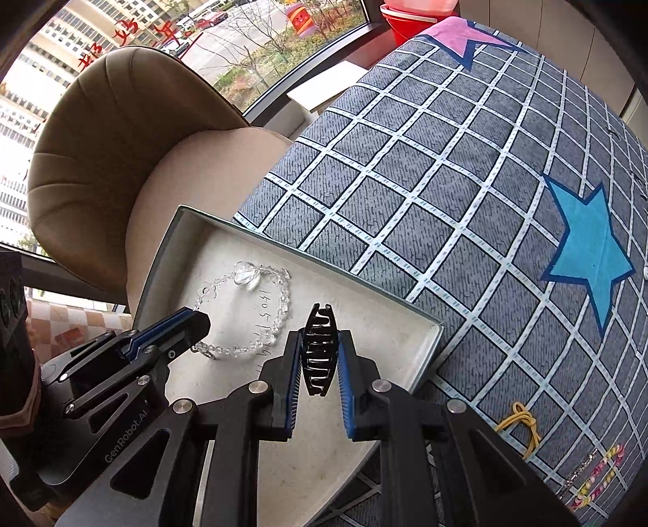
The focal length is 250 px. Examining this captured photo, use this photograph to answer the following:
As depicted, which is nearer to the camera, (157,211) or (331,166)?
(331,166)

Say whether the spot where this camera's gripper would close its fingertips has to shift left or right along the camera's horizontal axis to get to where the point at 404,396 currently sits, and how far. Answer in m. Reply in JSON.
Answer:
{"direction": "right", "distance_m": 0.026}

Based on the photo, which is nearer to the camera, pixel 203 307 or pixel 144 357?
pixel 144 357

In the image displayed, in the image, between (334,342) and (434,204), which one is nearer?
(334,342)

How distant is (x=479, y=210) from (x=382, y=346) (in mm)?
113

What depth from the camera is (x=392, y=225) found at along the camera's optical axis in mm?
158

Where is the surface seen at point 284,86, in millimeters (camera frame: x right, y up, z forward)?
(-131, 748, 764)

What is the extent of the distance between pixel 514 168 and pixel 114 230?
0.762 m

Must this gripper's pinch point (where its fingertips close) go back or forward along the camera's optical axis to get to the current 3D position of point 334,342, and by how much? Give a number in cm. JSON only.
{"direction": "back", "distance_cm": 2.1}

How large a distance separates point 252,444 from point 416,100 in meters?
0.254

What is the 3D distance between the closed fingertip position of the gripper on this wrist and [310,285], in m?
0.047

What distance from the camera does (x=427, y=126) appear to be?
16.1 cm

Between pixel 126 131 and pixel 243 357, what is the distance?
59.7cm

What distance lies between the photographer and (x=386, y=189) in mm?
163

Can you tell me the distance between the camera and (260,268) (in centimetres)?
17.9

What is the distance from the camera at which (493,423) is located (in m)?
0.111

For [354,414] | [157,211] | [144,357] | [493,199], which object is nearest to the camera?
[354,414]

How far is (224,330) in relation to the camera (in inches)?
7.08

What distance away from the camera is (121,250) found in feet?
1.597

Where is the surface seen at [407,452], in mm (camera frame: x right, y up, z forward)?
(22, -43, 46)

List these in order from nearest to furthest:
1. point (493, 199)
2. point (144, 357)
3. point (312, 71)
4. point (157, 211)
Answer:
point (144, 357) → point (493, 199) → point (157, 211) → point (312, 71)

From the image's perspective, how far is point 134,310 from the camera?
16.79 inches

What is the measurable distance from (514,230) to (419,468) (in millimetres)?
160

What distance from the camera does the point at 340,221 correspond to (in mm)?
170

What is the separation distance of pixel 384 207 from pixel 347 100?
0.119 metres

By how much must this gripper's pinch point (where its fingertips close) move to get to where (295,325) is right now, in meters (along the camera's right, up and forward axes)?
(-0.016, 0.004, 0.033)

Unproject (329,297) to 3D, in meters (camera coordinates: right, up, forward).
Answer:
(0.008, -0.013, 0.159)
